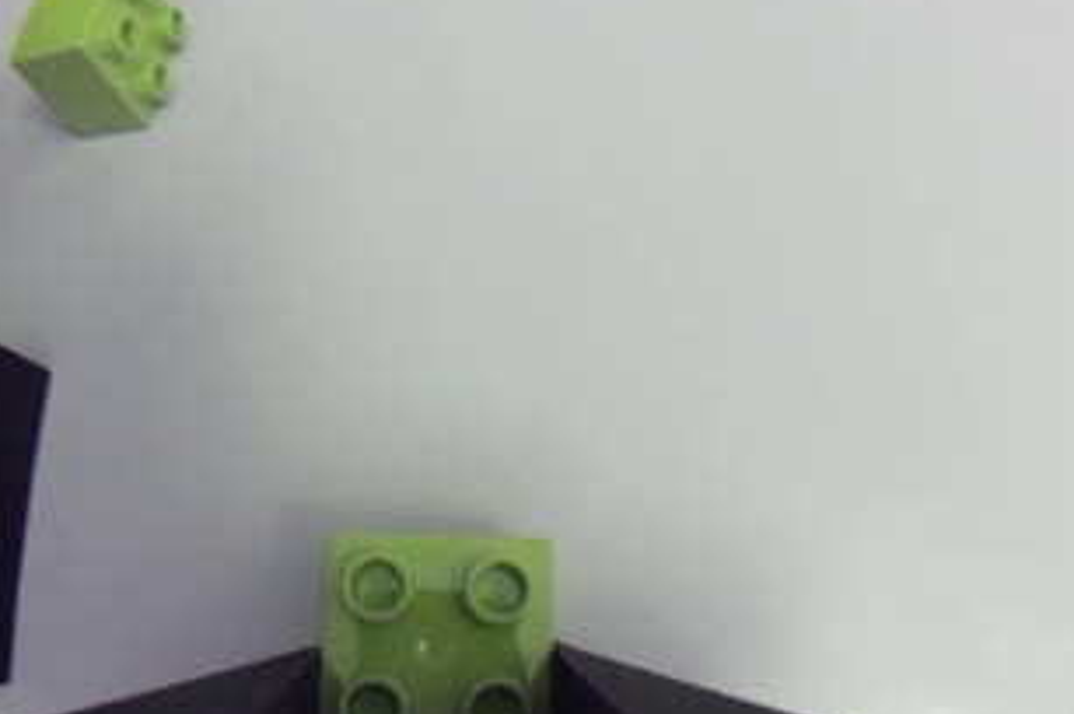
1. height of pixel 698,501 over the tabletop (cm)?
Its height is 0.0 centimeters.
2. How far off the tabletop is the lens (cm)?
The camera is at 13.0 centimeters.
